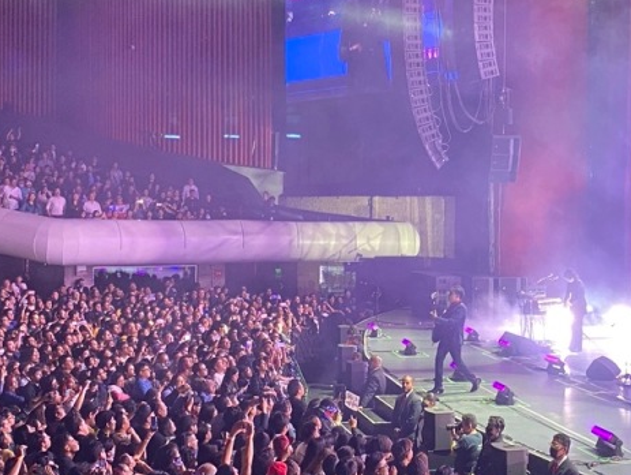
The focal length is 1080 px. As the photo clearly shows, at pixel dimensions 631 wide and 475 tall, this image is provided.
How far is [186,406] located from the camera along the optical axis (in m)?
8.35

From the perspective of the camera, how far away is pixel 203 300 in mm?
16277

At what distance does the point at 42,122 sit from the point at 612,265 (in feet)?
38.9

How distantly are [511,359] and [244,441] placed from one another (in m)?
7.09

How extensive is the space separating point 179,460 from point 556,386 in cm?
616

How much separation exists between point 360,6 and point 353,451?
51.0 feet

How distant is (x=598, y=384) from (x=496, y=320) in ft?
17.9

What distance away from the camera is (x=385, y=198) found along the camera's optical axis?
2213 centimetres

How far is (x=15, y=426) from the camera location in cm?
787

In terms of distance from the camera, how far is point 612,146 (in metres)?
17.5

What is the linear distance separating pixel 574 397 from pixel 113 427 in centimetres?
548

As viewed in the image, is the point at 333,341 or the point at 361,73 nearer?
the point at 333,341

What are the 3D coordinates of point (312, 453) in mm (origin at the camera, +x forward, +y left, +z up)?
(7031, 13, -1393)

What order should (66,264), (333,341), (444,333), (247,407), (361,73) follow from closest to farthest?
1. (247,407)
2. (444,333)
3. (333,341)
4. (66,264)
5. (361,73)

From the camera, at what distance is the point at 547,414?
411 inches

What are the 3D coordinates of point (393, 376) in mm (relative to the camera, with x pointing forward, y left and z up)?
(12486, -901, -1596)

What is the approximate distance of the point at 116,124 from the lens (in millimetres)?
22608

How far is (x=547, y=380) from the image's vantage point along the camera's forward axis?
12.3 meters

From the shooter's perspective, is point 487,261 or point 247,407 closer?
point 247,407

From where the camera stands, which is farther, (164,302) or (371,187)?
(371,187)

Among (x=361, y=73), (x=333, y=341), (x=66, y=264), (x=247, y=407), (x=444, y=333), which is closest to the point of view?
(x=247, y=407)

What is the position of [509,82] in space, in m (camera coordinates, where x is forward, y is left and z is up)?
(18.72, -3.38, 2.70)

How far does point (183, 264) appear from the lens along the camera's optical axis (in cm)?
1945
